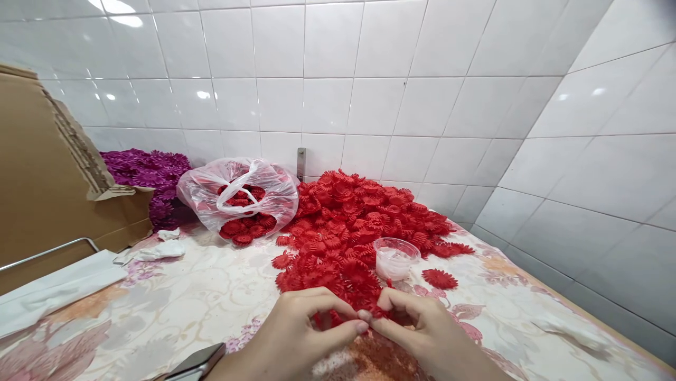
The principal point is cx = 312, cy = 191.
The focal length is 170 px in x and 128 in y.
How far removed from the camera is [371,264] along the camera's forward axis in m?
0.301

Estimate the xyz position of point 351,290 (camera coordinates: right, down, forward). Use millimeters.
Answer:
(60, 201, 255)

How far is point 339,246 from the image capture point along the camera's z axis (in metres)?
0.344

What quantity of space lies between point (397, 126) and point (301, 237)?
521 mm

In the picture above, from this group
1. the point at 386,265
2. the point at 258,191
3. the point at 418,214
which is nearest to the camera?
the point at 386,265

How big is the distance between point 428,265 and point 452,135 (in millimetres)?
507

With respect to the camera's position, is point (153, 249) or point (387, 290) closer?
point (387, 290)

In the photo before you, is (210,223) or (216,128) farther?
(216,128)

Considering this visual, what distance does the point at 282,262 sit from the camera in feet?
1.000

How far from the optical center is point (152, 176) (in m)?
0.414

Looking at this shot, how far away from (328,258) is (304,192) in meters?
0.245

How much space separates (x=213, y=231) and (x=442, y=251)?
47.8cm

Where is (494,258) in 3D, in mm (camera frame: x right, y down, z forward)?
(381, 185, 349)

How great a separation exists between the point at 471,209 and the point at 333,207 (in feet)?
1.958

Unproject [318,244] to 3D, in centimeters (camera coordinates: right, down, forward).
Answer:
(1.3, 14.3, 33.9)

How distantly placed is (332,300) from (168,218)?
49.5 centimetres

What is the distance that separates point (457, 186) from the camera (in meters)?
0.607

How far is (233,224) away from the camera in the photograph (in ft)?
1.262

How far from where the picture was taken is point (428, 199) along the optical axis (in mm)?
633

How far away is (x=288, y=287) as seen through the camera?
24.4cm

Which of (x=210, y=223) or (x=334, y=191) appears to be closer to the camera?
(x=210, y=223)

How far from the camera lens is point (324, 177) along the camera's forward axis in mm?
440

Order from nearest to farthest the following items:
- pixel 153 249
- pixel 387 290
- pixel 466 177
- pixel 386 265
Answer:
pixel 387 290 < pixel 386 265 < pixel 153 249 < pixel 466 177
